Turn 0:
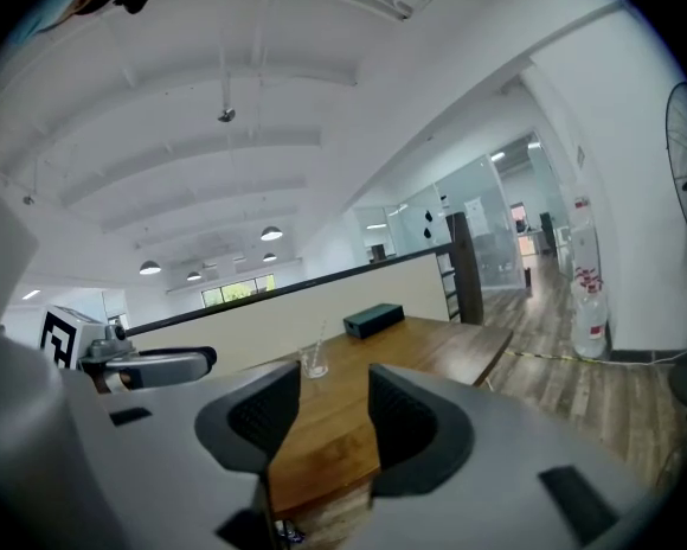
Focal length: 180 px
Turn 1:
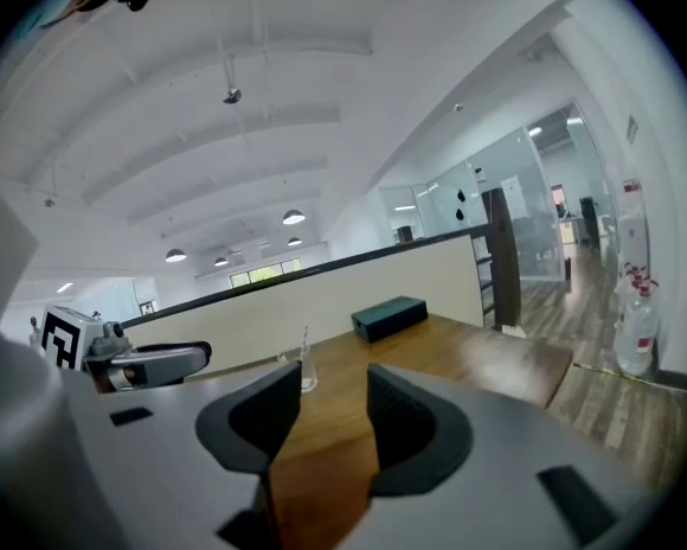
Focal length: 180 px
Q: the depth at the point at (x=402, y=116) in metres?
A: 1.52
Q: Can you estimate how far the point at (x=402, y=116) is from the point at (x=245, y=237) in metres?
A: 4.92
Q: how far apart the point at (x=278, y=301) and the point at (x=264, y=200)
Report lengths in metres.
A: 4.44
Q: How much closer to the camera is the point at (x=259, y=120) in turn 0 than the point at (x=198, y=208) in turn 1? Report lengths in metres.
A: 1.22
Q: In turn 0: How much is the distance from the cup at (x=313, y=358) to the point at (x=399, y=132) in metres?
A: 2.22
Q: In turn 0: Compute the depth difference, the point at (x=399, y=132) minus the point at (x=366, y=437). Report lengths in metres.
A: 1.35
